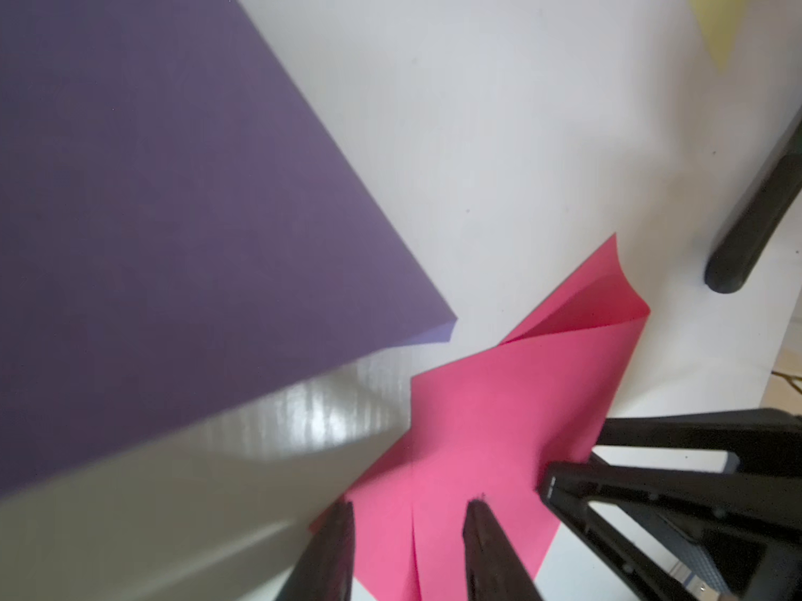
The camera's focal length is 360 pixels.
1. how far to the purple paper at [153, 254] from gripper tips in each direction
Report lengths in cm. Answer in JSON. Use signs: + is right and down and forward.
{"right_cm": -4.3, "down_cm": -7.0, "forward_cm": -0.4}
